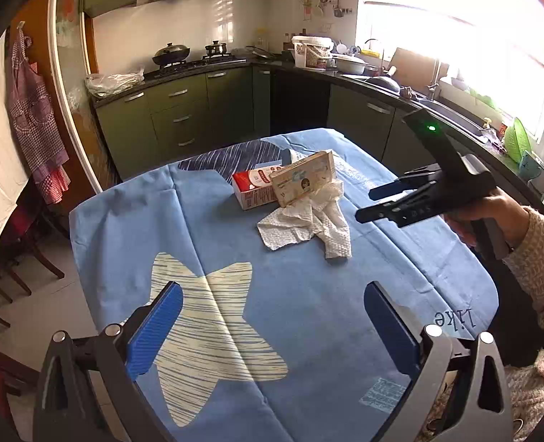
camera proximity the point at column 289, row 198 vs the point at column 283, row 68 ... the point at column 289, row 198
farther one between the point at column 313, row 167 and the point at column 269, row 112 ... the point at column 269, row 112
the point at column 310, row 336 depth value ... 21.7 cm
